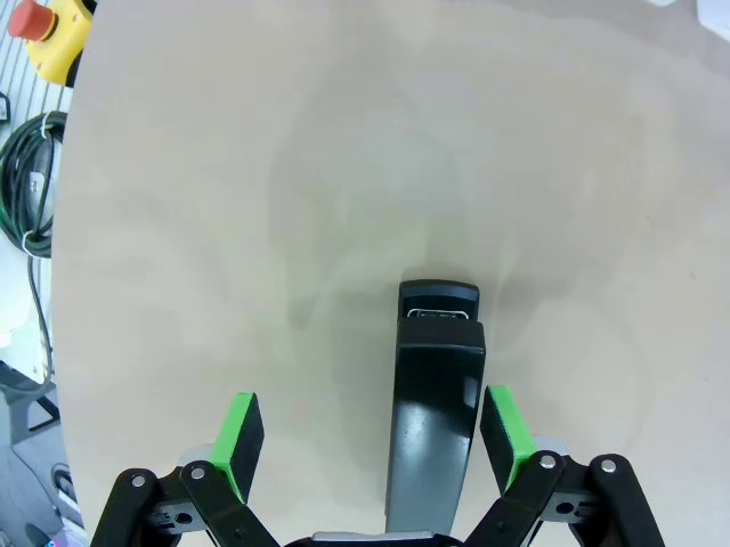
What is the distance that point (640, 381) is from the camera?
0.16 metres

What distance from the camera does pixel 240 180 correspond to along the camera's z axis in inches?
6.76

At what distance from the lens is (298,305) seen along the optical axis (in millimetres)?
178

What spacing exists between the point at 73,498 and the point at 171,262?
2.22 metres

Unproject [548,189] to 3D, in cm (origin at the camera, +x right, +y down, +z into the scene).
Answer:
(7.4, -3.7, 15.5)

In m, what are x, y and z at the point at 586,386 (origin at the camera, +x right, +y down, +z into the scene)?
(0.101, 0.048, 0.166)

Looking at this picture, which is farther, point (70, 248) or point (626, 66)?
point (70, 248)

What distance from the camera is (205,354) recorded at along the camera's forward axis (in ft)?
0.62

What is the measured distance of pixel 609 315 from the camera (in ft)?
0.52

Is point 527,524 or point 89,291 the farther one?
point 89,291

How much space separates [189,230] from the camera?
0.588 feet

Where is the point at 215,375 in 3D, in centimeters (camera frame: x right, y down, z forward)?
(-7.4, 4.6, 19.1)

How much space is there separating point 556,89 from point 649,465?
0.19 m

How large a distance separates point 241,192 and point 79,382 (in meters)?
0.16

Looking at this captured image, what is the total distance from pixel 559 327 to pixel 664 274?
57 millimetres

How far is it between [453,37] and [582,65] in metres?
0.06

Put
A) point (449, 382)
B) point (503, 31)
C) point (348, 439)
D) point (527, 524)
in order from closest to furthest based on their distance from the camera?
point (527, 524), point (449, 382), point (503, 31), point (348, 439)

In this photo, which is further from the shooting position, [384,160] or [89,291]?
[89,291]

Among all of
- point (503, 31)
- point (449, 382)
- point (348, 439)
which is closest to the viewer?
point (449, 382)

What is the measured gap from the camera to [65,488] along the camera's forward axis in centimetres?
150.7

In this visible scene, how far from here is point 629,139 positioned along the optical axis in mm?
145

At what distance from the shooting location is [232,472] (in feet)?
0.33

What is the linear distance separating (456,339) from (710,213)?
0.14m
